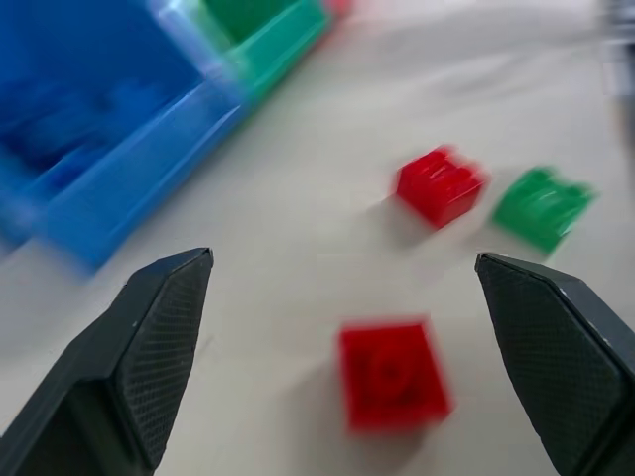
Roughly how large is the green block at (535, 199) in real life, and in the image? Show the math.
True size ≈ 3.1 cm
Edges: (513, 185), (573, 225)
Size in the image = √((573 − 513)² + (225 − 185)²) = 72 px
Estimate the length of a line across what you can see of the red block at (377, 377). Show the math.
True size ≈ 3.1 cm
Edges: (343, 382), (439, 369)
Size in the image = √((439 − 343)² + (382 − 369)²) = 97 px
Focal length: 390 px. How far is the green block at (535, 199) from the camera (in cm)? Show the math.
Distance = focal length × true size / size in the image = 390 × 3.1 / 72 = 16.8 cm
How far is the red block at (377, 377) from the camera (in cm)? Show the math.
Distance = focal length × true size / size in the image = 390 × 3.1 / 97 = 12.5 cm
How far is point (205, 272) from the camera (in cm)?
9.7
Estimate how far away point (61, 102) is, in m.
0.229
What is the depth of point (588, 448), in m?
0.063
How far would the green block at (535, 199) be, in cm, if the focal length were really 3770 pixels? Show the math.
Distance = focal length × true size / size in the image = 3770 × 3.1 / 72 = 162.3 cm
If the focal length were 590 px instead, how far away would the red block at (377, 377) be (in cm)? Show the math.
Distance = focal length × true size / size in the image = 590 × 3.1 / 97 = 18.9 cm
